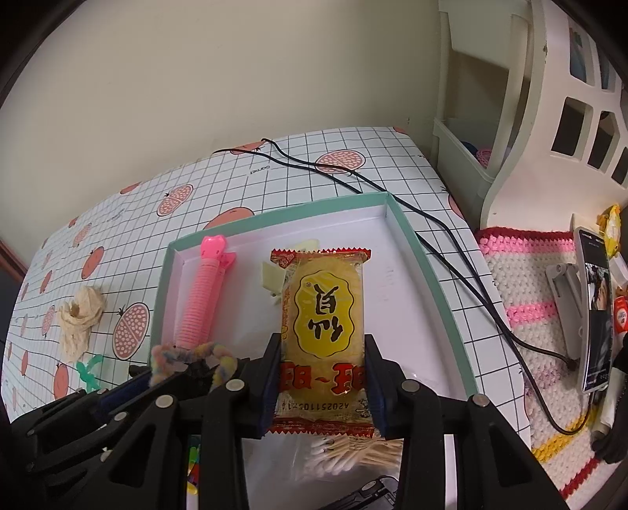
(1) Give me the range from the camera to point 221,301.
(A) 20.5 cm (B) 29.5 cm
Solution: (A)
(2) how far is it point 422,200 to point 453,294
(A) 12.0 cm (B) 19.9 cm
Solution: (A)
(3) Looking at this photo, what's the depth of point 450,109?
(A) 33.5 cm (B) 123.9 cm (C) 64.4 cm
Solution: (A)
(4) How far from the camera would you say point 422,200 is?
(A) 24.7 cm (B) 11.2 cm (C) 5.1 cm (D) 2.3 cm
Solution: (A)
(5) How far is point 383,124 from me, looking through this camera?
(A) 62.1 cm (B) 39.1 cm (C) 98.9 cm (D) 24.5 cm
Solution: (B)
